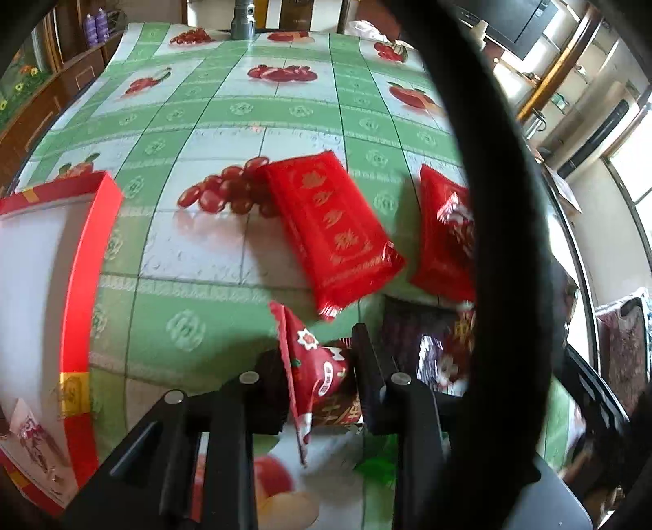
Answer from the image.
Operator: which one closer to camera, the small red snack packet at column 315, row 367 or the counter at column 228, row 121? Answer in a sentence.
Robot: That would be the small red snack packet.
Operator: How far would I have to move to get from the spot at pixel column 311, row 233 to the small red snack packet at column 315, row 367 in a straight line? Tell me briefly.
Robot: Approximately 7.5 cm.
Operator: distance the counter at column 228, row 121 and the spot at pixel column 184, row 414
Answer in a sentence.
Robot: They're about 22.1 cm apart.
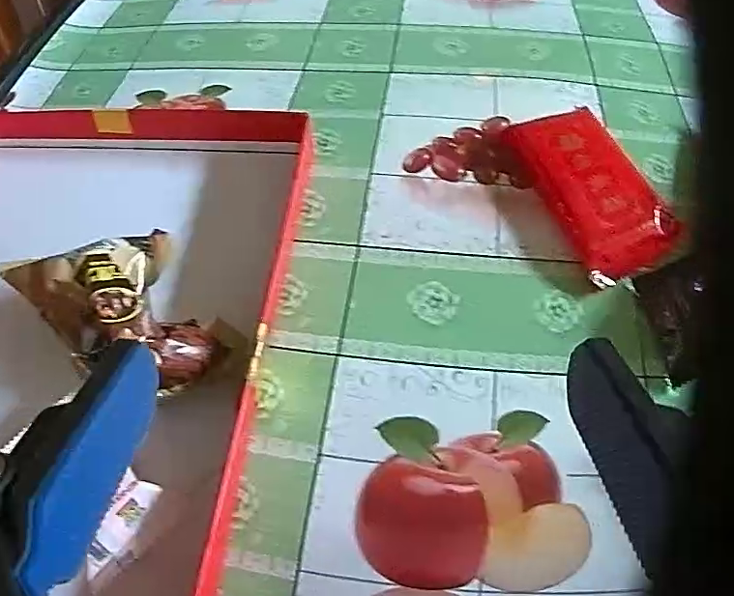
Operator: which one closer to camera, the shallow red box at column 286, row 229 or the fruit-print green checked tablecloth at column 462, row 16? Answer in a sentence.
Robot: That would be the shallow red box.
Operator: How far would I have to move to get from the flat red packet at column 593, row 189 to the fruit-print green checked tablecloth at column 462, row 16 in a straight line? Tell me briefly.
Robot: Approximately 19.8 cm.
Operator: distance the spot at pixel column 431, row 462 and the shallow red box at column 286, row 229
Answer in a sentence.
Robot: They're about 11.6 cm apart.
